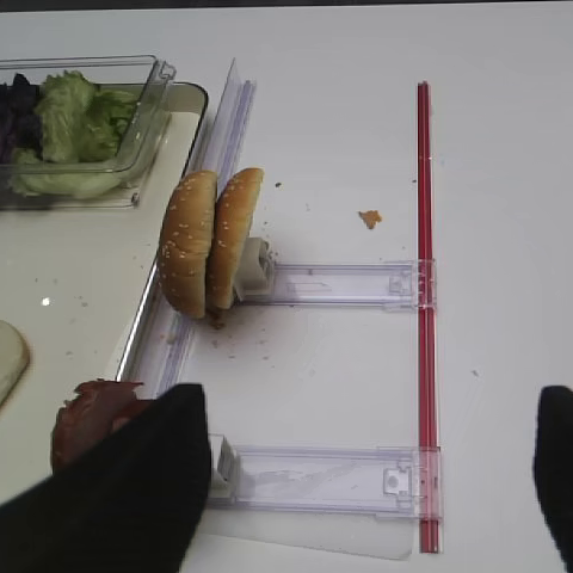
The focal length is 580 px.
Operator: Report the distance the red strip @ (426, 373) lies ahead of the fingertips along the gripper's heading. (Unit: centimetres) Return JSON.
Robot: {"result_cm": 22}
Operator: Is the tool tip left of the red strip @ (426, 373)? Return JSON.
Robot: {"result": true}
